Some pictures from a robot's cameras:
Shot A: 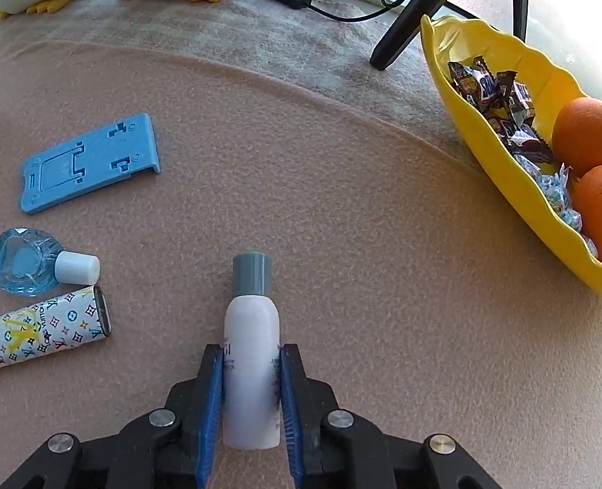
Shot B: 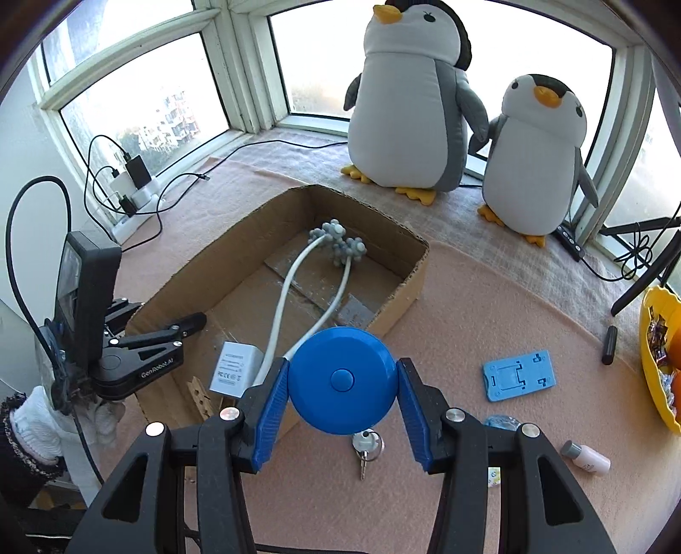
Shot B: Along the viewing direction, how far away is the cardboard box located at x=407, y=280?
18.6 centimeters.
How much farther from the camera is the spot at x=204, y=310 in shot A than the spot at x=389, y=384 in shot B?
2.5 centimeters.
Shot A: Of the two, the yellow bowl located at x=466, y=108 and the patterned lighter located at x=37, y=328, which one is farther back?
The yellow bowl.
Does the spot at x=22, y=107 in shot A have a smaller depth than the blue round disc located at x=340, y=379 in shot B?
No.
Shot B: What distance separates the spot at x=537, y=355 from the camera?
19.8 centimeters.
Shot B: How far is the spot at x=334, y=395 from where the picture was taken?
10.5 centimeters.
